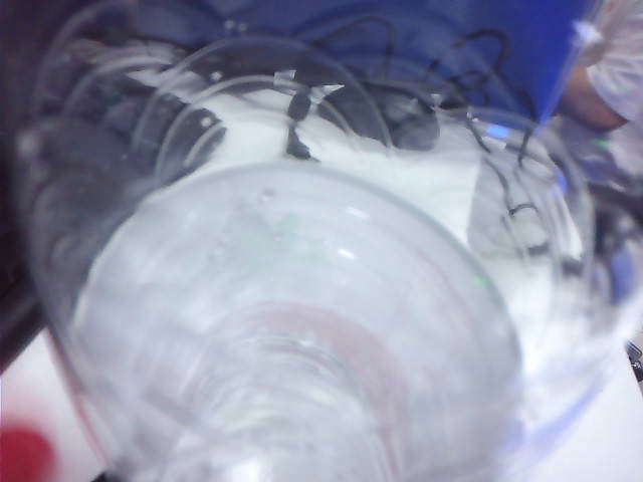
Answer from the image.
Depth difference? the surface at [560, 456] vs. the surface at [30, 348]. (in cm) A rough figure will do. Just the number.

6

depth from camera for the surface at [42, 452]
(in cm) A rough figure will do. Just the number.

15

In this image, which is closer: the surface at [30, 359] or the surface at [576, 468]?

surface at [30, 359]

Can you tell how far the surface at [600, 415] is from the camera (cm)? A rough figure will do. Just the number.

27

